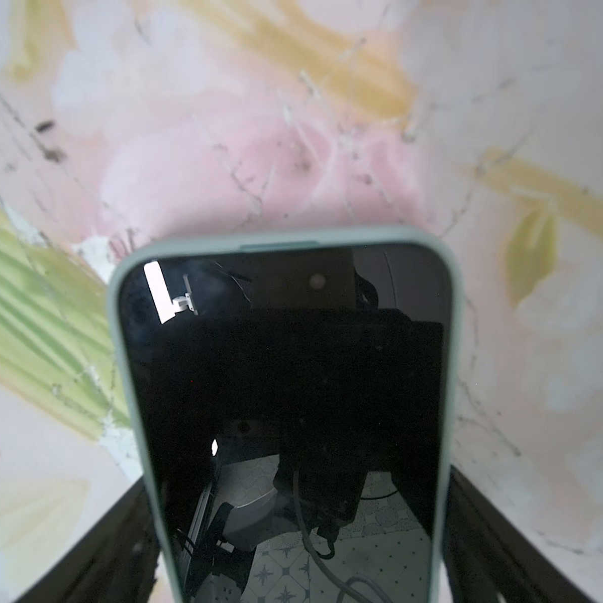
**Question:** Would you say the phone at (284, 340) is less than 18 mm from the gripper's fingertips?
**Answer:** no

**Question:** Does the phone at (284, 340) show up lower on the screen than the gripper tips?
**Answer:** no

